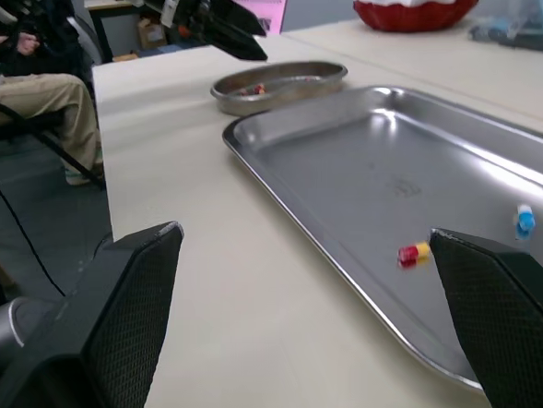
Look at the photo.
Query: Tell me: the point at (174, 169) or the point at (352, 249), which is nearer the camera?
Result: the point at (352, 249)
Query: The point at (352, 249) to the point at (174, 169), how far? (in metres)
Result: roughly 0.185 m
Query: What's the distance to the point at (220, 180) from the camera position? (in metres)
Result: roughly 0.301 m
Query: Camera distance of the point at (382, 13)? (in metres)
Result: roughly 0.688 m
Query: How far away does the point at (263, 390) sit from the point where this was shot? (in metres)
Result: roughly 0.149 m
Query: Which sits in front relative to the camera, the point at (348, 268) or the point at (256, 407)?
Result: the point at (256, 407)
